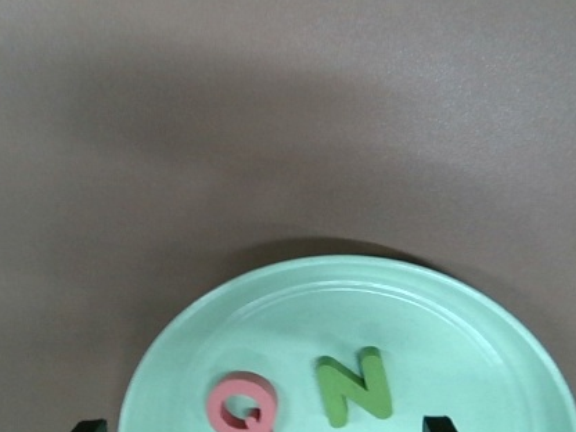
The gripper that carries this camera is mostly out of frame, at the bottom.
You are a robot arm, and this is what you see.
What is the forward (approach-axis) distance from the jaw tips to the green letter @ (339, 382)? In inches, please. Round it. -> 3 in
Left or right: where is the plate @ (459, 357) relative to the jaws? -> Right
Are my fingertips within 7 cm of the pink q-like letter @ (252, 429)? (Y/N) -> N
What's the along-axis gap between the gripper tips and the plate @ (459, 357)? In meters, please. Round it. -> 0.07 m
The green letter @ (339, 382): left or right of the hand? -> Right
